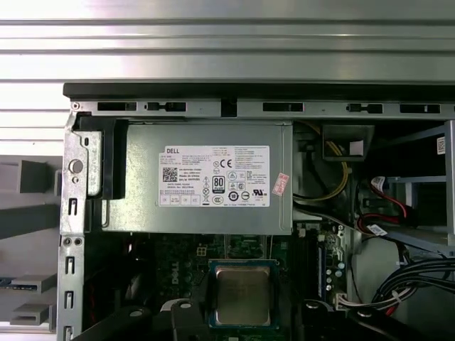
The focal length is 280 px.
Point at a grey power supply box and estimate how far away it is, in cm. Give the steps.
Pixel: (212, 177)
Edges: (126, 176), (291, 177)
Span in the image = √((291 - 126)² + (177 - 176)²) = 165 px
Physical span ≈ 11.6 cm
Depth = focal length × physical span / span in the image = 280 × 11.6 / 165 = 19.7 cm
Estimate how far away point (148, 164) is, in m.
0.20
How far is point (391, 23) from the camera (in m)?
0.36
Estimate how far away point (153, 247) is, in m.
0.31
